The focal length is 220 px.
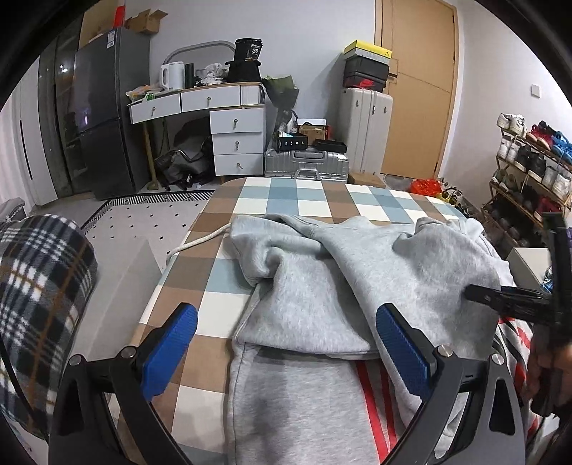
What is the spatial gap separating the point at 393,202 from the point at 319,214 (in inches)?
8.06

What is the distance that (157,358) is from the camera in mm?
65

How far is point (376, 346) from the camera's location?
0.515ft

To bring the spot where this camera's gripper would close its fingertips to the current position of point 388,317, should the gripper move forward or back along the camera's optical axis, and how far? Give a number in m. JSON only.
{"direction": "back", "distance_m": 0.038}

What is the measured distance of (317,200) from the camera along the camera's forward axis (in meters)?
0.450

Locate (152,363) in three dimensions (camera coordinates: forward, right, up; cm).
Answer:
(6.1, -4.9, -4.4)

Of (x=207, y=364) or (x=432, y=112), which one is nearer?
(x=207, y=364)

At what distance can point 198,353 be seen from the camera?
0.171m

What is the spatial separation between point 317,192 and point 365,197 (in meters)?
0.113

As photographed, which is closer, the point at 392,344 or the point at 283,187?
the point at 392,344

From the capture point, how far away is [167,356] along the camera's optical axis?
0.072 meters

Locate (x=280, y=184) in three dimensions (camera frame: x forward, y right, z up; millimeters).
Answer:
(503, -15, 139)

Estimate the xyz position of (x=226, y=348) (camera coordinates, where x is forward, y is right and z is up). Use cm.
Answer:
(17.6, -5.4, -9.3)

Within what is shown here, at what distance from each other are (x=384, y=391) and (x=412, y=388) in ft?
0.377

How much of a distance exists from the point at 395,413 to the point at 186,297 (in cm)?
23.9

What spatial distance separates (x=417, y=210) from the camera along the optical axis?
1.489 feet

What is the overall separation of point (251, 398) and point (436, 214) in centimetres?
54.1

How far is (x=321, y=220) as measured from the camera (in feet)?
1.299

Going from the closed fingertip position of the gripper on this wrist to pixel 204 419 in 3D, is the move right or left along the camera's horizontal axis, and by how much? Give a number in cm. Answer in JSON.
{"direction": "left", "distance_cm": 6.5}

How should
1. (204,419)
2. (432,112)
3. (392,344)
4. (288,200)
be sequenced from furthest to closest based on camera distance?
(432,112) > (288,200) > (204,419) > (392,344)

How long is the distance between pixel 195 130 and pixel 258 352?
1.455m

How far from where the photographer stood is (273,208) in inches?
16.52

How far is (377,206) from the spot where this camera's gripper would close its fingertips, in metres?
0.394

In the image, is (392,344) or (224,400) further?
(224,400)

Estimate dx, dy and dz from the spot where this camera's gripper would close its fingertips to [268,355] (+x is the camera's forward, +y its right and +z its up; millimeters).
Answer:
(33, -15, -57)

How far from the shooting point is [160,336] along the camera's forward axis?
7.3 centimetres

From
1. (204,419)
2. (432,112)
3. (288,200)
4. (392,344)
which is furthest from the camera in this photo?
(432,112)
